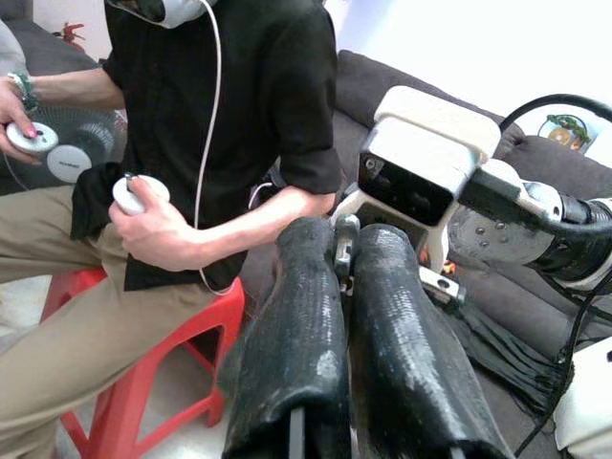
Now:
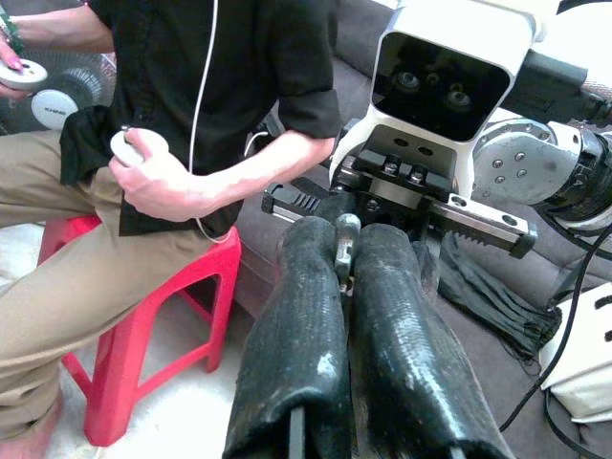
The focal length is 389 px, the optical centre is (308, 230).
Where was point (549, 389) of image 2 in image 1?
[566, 449]
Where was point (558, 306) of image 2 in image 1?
[571, 357]
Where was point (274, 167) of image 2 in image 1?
[275, 222]
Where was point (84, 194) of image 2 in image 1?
[92, 248]
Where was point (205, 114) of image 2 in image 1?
[210, 170]
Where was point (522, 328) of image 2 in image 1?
[533, 382]
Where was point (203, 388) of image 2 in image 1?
[203, 445]
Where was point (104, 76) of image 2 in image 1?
[117, 131]
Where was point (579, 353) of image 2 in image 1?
[595, 409]
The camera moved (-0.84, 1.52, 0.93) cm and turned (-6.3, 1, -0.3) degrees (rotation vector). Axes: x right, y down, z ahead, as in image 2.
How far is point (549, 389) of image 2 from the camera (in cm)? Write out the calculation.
Match in image 1: (566, 449)
Lens distortion: small
Without the rotation = (566, 449) rotated by (6.3, -1, 0.3) degrees = (542, 395)
Parallax in x = 542 - 549 = -7 px, too small to triangulate
Depth ≈ 76.6 cm
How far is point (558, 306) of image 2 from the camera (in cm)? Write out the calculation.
Match in image 1: (571, 357)
Lens distortion: small
Without the rotation = (571, 357) rotated by (6.3, -1, 0.3) degrees = (553, 311)
Parallax in x = 553 - 558 = -5 px, too small to triangulate
Depth ≈ 88.6 cm
